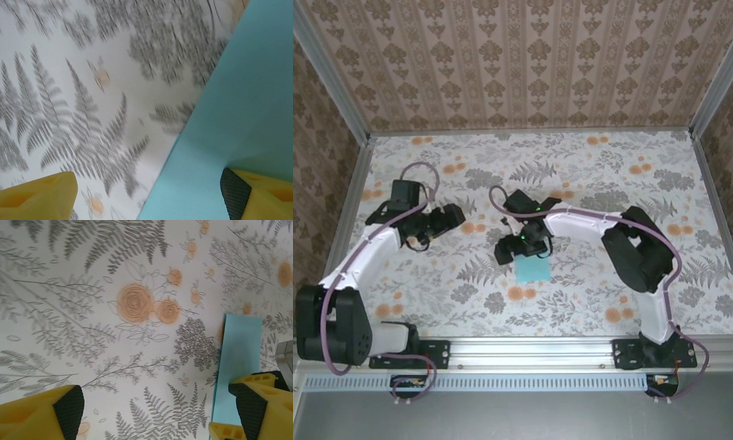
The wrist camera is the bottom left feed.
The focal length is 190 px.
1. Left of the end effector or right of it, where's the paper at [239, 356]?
Right for the paper at [239, 356].
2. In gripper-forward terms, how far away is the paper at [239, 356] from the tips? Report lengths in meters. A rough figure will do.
0.17 m forward.
